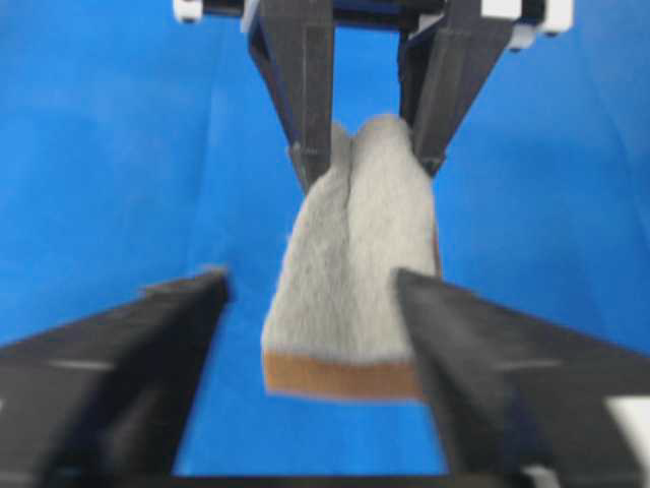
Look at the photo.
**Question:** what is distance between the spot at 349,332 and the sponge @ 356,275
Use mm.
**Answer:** 21 mm

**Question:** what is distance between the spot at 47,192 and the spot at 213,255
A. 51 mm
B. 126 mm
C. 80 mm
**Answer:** B. 126 mm

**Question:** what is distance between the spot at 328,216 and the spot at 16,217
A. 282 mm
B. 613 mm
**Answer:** A. 282 mm

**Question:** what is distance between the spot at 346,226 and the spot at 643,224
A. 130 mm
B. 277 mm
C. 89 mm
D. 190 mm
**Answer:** B. 277 mm

